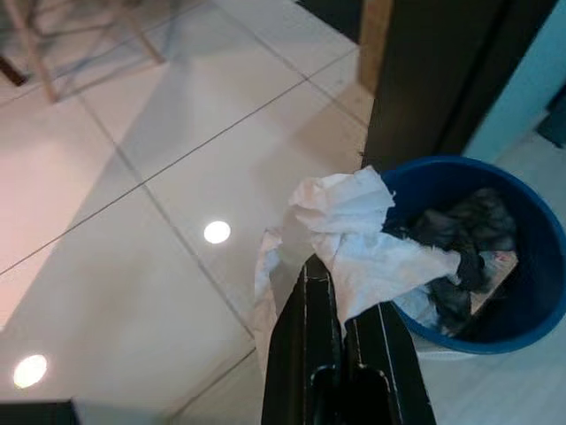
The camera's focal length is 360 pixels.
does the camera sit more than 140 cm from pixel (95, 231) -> Nope.
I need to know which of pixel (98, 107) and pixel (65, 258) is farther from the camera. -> pixel (98, 107)
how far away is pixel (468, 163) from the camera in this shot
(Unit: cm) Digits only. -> 57.9
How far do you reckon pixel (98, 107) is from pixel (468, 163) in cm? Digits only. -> 100.3
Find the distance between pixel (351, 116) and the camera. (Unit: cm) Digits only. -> 100.4
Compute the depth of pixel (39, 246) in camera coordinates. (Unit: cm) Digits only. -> 87.7
